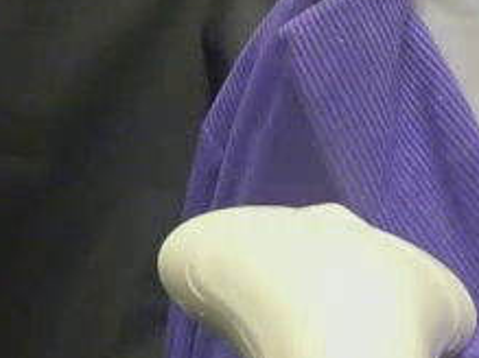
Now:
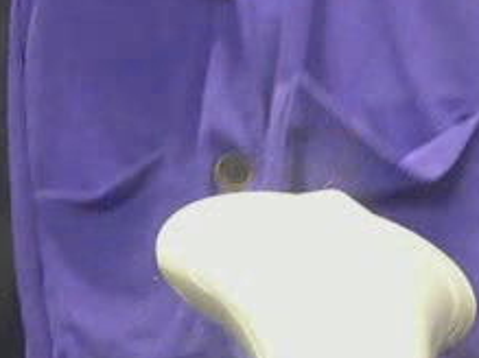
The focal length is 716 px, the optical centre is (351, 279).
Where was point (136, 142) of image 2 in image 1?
out of view
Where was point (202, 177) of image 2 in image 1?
out of view
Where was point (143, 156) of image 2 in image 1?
out of view
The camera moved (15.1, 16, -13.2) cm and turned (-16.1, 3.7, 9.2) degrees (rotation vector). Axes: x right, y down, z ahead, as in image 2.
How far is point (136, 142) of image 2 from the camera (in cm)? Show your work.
Match in image 1: out of view, so can't triangulate
Depth: about 42.3 cm
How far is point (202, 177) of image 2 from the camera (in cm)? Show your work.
Match in image 1: out of view, so can't triangulate
Depth: about 40.0 cm
